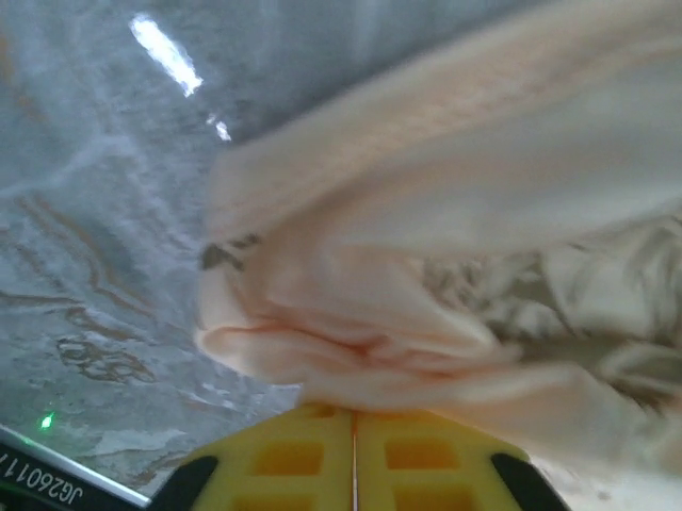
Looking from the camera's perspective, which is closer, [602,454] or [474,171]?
[474,171]

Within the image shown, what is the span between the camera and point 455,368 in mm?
85

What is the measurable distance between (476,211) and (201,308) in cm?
6.2

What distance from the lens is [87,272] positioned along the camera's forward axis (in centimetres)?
9.0

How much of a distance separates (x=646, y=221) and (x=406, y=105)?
0.05 meters

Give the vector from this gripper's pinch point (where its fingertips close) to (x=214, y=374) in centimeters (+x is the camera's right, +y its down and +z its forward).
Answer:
(-3.6, -0.4, 1.8)

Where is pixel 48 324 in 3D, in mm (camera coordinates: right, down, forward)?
(-72, 17, 100)

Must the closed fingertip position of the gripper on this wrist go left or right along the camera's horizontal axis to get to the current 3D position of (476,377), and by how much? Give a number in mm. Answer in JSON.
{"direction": "right", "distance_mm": 25}

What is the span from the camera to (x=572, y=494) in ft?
0.39

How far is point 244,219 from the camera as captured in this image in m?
0.08

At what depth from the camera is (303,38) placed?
0.204 ft

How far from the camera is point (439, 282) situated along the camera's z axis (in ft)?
0.27

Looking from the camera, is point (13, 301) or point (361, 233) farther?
point (13, 301)

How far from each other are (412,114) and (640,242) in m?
0.05

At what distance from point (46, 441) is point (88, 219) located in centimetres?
9.6

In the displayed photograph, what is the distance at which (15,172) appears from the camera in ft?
0.25

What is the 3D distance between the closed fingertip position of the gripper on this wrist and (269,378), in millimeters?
20

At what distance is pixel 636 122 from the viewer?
0.214 ft

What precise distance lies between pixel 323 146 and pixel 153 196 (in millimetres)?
34

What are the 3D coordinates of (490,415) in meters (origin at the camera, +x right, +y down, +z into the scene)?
(0.030, 0.033, 0.086)

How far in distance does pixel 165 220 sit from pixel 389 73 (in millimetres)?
50

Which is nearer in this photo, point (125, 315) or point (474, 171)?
point (474, 171)

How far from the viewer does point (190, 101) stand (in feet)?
0.22

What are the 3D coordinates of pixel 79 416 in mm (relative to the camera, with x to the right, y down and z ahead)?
(-80, 48, 124)

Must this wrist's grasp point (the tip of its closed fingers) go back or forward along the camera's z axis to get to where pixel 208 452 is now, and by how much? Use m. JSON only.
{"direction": "back", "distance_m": 0.028}
